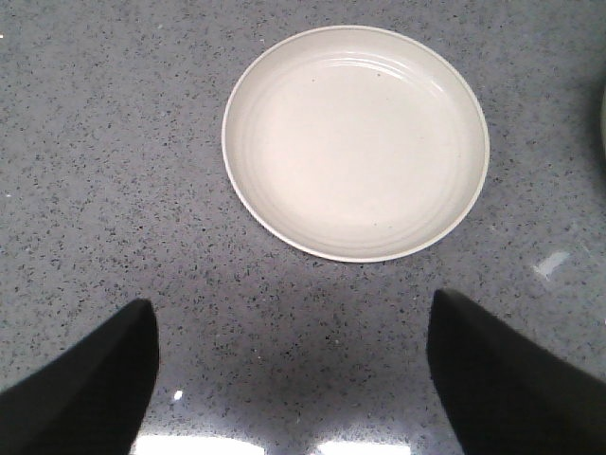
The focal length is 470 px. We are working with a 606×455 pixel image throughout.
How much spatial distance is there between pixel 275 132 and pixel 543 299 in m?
0.227

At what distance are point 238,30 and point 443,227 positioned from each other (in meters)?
0.243

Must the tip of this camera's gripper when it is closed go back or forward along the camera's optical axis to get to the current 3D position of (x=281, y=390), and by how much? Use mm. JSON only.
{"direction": "forward", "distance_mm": 187}

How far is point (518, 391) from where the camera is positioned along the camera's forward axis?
0.079m

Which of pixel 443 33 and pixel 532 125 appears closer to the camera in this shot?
pixel 532 125

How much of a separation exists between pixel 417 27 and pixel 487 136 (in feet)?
0.431

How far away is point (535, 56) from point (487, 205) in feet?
0.496

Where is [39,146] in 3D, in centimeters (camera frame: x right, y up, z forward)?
(-19.7, 4.9, 37.2)

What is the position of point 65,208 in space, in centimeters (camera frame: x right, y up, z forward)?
(-16.8, 0.0, 35.3)

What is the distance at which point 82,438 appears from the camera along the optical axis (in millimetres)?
79

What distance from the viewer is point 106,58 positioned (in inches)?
15.90

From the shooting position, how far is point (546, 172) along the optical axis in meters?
0.367

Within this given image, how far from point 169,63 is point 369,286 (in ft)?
0.815

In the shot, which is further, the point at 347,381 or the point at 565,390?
the point at 347,381

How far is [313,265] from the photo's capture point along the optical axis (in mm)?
337

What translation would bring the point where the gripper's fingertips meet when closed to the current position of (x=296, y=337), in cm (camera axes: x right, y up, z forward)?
(0.3, -5.7, 19.9)

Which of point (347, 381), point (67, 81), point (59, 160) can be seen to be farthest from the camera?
point (67, 81)

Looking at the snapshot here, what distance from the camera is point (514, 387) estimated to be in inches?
3.17

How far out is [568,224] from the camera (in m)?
0.352

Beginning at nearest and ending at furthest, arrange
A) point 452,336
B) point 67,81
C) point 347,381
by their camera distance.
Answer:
point 452,336
point 347,381
point 67,81

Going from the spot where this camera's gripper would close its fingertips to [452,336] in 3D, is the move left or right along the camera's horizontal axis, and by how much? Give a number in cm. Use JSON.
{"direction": "right", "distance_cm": 3.6}

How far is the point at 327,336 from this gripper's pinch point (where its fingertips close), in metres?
0.209

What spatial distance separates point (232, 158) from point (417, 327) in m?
0.175

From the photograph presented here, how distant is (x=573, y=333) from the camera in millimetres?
323

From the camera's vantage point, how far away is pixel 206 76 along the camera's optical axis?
39.7 centimetres

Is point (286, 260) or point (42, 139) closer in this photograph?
point (286, 260)

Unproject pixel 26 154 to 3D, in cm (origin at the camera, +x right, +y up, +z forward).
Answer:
(-20.6, 4.2, 37.0)
